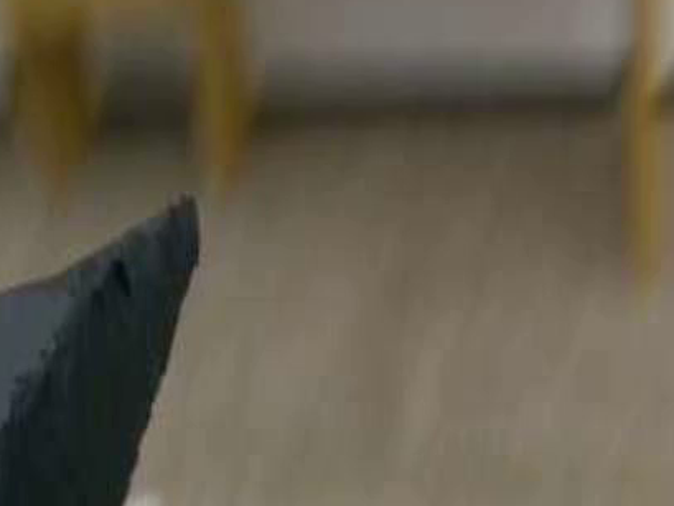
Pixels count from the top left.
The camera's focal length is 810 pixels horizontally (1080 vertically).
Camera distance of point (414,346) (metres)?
1.195
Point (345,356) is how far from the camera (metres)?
1.210
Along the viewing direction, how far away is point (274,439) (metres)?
1.113
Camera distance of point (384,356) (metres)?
1.191
